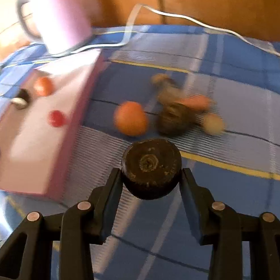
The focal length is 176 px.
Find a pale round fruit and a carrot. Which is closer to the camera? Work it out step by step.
Pale round fruit: pixel (213, 123), depth ≈ 18.6 cm
Carrot: pixel (195, 101), depth ≈ 21.4 cm
Compare the depths: 18.6 < 21.4
Closer to the camera: pale round fruit
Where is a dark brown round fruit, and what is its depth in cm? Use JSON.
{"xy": [151, 167], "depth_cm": 10.8}
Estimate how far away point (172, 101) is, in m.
0.22
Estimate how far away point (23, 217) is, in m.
0.15
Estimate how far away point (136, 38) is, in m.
0.39
